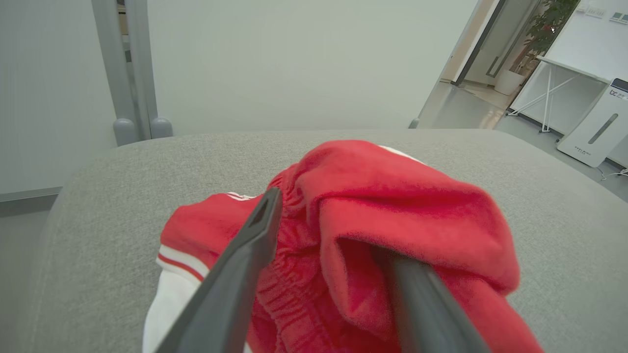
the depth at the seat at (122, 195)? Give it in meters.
0.184
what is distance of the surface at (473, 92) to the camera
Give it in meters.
3.269
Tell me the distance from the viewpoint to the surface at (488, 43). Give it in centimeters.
302.7
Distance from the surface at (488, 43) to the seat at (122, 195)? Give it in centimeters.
410.8
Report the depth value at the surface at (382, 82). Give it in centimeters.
75.0
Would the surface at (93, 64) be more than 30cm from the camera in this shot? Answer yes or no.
yes
